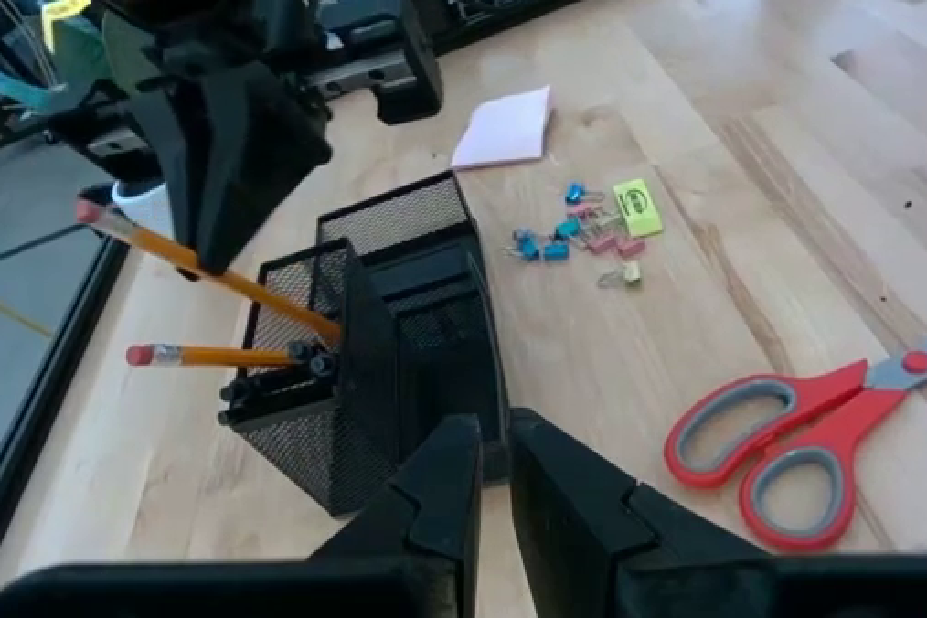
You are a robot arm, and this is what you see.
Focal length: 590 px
Q1. Was the camera aimed too far right to have the yellow eraser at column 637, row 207 centred? Return JSON.
A1. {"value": "no"}

Q2. If someone looks at a mirrored copy of this photo, which side, right or left, should they search for the yellow eraser? Return JSON.
A2. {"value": "left"}

